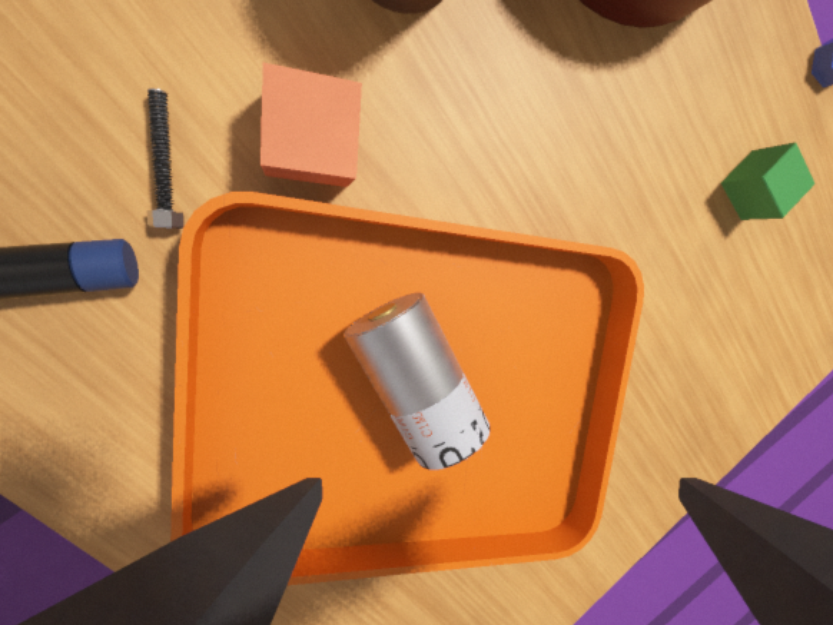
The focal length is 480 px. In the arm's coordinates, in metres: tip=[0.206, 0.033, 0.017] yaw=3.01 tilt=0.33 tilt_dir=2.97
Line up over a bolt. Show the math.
Bolt: at (162, 163)
Where the gripper would land: (447, 424)
Offset right in the image ≈ -0.087 m
Offset up in the image ≈ 0.091 m
Image right, in the arm's axes = (cos(yaw), sin(yaw)) = (cos(3.01), sin(3.01)) = (-0.991, 0.131)
Image up, in the arm's axes = (-sin(yaw), cos(yaw)) = (-0.131, -0.991)
Move = offset right × image right + offset up × image up = -0.087 × (-0.991, 0.131) + 0.091 × (-0.131, -0.991) = (0.074, -0.102) m
Target = tip + move = (0.206, 0.033) + (0.074, -0.102) = (0.280, -0.069) m
Distance to move = √(0.074² + (-0.102)²) = 0.126 m
Already lined up (within 0.02 m)? 0.126 ≥ 0.02, so no
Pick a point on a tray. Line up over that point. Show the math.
Tray: at (325, 418)
Where the gripper would land: (447, 424)
Offset right in the image ≈ -0.042 m
Offset up in the image ≈ -0.005 m
Image right, in the arm's axes = (cos(yaw), sin(yaw)) = (cos(3.01), sin(3.01)) = (-0.991, 0.131)
Image up, in the arm's axes = (-sin(yaw), cos(yaw)) = (-0.131, -0.991)
Move = offset right × image right + offset up × image up = -0.042 × (-0.991, 0.131) + (-0.005) × (-0.131, -0.991) = (0.042, -0.001) m
Target = tip + move = (0.206, 0.033) + (0.042, -0.001) = (0.248, 0.032) m
Distance to move = √(0.042² + (-0.001)²) = 0.042 m
Already lined up (within 0.02 m)? 0.042 ≥ 0.02, so no
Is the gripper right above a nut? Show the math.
Nut: at (830, 55)
Where the gripper would land: (447, 424)
Offset right in the image ≈ 0.203 m
Offset up in the image ≈ 0.151 m
Image right, in the arm's axes = (cos(yaw), sin(yaw)) = (cos(3.01), sin(3.01)) = (-0.991, 0.131)
Image up, in the arm's axes = (-sin(yaw), cos(yaw)) = (-0.131, -0.991)
Move = offset right × image right + offset up × image up = 0.203 × (-0.991, 0.131) + 0.151 × (-0.131, -0.991) = (-0.221, -0.123) m
Target = tip + move = (0.206, 0.033) + (-0.221, -0.123) = (-0.015, -0.090) m
Distance to move = √((-0.221)² + (-0.123)²) = 0.253 m
Lined up (within 0.02 m)? 0.253 ≥ 0.02, so no
